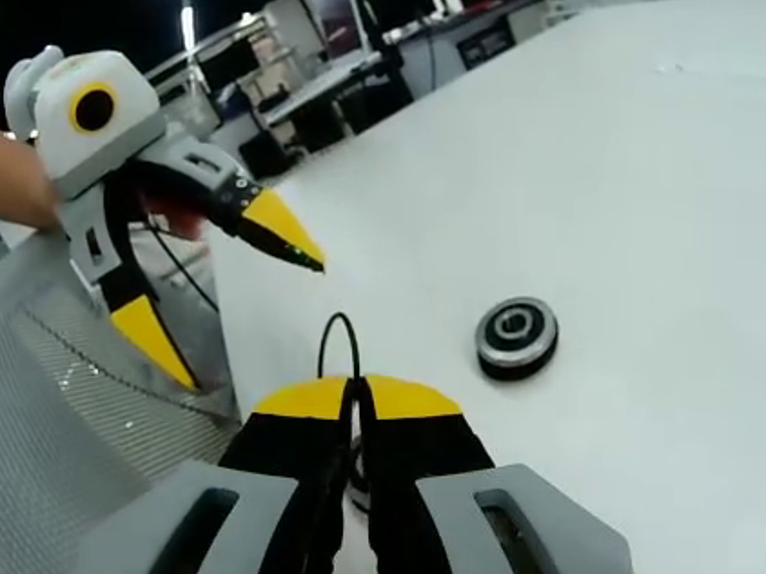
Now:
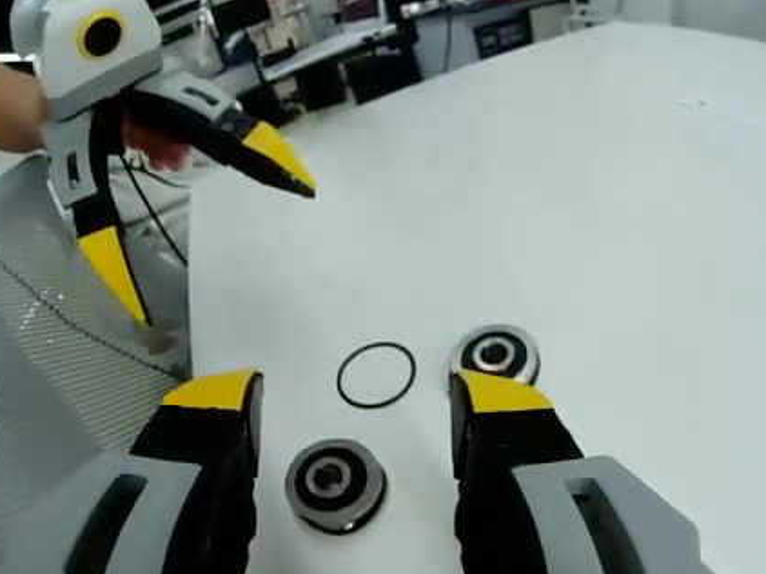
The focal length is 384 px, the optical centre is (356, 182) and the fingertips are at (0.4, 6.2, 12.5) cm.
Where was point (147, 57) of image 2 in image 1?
[145, 124]
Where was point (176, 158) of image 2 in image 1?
[190, 227]
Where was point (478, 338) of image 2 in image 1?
[498, 312]
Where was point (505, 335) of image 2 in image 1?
[523, 306]
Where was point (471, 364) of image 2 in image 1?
[493, 336]
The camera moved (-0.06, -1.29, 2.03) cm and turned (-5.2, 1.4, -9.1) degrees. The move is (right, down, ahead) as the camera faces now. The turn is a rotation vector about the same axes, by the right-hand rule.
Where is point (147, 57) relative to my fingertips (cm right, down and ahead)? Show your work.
In image 1: (145, 124)
Lens distortion: too large to triangulate
Estimated depth ≈ 19.3 cm
Right of the camera ≈ -12.2 cm
Down from the camera ≈ -7.3 cm
Offset = (right, down, depth) − fingertips = (-12.2, -7.3, 19.3) − (0.4, 6.2, 12.5) = (-12.6, -13.5, 6.8) cm
If I closed now, would that point be between the fingertips? no
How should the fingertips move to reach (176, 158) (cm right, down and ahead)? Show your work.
In image 1: (190, 227)
Lens distortion: small
Corrected for the turn = (190, 227) rotated by (5.2, -1.4, 9.1) degrees = (177, 165)
Parallax in y = 165 − 158 = 7 px, too small to triangulate
Estimated depth ≈ 23.3 cm
Right of the camera ≈ -11.8 cm
Down from the camera ≈ -1.5 cm
Offset = (right, down, depth) − fingertips = (-11.8, -1.5, 23.3) − (0.4, 6.2, 12.5) = (-12.2, -7.7, 10.8) cm
If I closed now, would that point be between the fingertips? no
